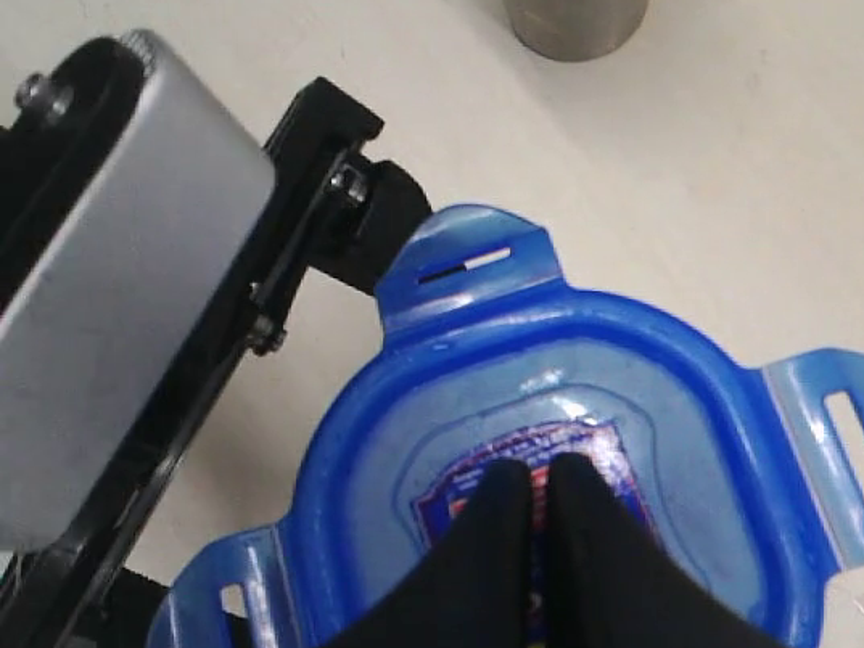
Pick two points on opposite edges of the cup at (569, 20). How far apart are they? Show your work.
Physical size: about 5.4 cm
Edge pixels: (509, 20), (642, 20)
Size in the image = 642 - 509 = 133 px
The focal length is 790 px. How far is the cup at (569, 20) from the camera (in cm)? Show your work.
Depth = focal length * physical size / size in the image = 790 * 5.4 / 133 = 32.1 cm
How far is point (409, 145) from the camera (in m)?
0.334
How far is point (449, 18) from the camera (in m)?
0.345
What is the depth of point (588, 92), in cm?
33.0
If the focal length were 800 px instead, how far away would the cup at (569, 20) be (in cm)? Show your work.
Depth = focal length * physical size / size in the image = 800 * 5.4 / 133 = 32.5 cm
